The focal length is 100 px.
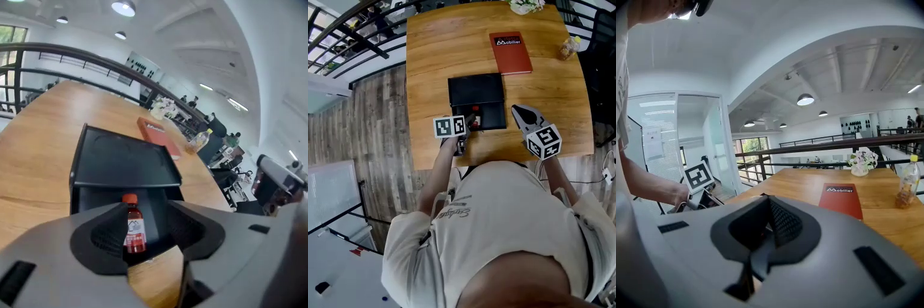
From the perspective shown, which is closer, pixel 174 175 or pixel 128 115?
pixel 174 175

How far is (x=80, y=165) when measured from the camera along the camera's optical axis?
0.443 feet

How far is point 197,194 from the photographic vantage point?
404 millimetres

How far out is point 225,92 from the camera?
425.0 cm

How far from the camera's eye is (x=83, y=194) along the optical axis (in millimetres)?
159

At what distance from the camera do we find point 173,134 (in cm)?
74.8

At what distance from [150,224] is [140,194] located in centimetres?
7.8

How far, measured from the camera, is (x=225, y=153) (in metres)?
2.678

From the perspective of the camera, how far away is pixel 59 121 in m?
0.224

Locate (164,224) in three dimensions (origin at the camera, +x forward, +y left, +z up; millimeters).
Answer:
(220, -28, -177)

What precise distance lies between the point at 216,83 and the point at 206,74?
0.757 m

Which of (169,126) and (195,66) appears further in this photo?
(195,66)

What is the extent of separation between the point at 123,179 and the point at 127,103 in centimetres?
64.5

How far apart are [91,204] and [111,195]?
0.154 feet

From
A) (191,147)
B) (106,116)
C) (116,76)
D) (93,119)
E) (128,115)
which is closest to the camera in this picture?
(93,119)

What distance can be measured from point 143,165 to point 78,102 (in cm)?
42.6

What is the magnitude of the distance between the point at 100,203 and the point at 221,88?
6.761 m

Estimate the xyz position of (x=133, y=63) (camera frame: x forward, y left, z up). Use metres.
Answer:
(5.226, 1.306, 6.353)

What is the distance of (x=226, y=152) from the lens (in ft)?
9.360

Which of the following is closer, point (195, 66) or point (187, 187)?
point (187, 187)

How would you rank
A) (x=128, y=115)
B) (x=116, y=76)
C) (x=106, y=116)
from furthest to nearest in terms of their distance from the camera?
(x=116, y=76), (x=128, y=115), (x=106, y=116)

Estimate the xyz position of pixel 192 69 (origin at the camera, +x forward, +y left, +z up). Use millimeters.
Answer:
(4858, -2545, 5224)

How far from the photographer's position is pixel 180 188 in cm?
36.9
